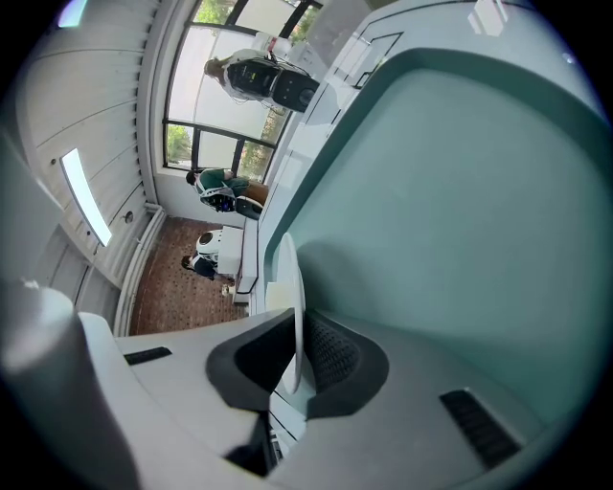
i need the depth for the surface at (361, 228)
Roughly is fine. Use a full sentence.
By my estimate, the surface at (361, 228) is 10cm from the camera.
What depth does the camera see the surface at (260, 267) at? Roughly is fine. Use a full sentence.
From the viewpoint of this photo, the surface at (260, 267) is 39cm away.
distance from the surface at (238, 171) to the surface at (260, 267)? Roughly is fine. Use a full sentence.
A string stretched from the surface at (238, 171) to the surface at (260, 267) would measure 304cm.
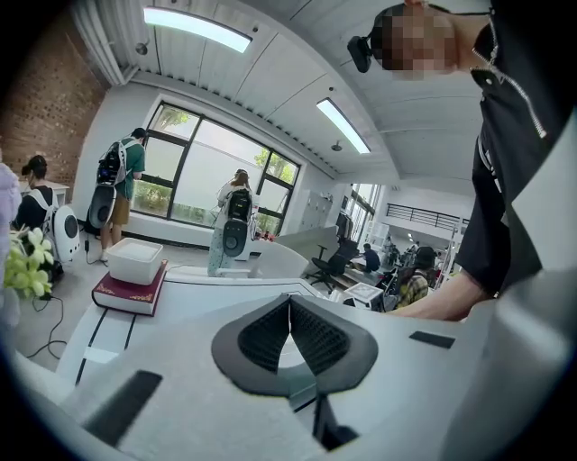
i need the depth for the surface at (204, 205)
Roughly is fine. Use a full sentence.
By my estimate, the surface at (204, 205) is 252cm from the camera.
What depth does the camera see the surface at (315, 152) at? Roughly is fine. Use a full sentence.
From the viewpoint of this photo, the surface at (315, 152) is 321cm away.
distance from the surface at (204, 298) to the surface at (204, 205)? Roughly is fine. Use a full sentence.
A string stretched from the surface at (204, 298) to the surface at (204, 205) would measure 272cm.
